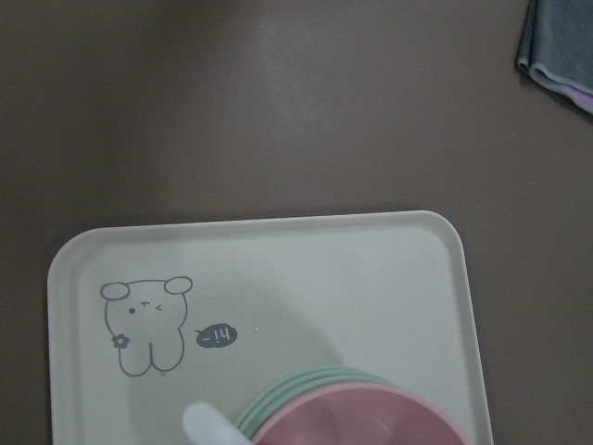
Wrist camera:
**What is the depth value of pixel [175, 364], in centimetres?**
29.4 cm or so.

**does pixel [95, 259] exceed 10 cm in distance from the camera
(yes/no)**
yes

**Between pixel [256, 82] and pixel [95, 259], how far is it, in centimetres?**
My estimate is 18.1 cm.

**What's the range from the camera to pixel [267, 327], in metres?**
Somewhere near 0.314 m.

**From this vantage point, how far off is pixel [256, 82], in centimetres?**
34.7 cm or so.

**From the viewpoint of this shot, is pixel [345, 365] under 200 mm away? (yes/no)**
no

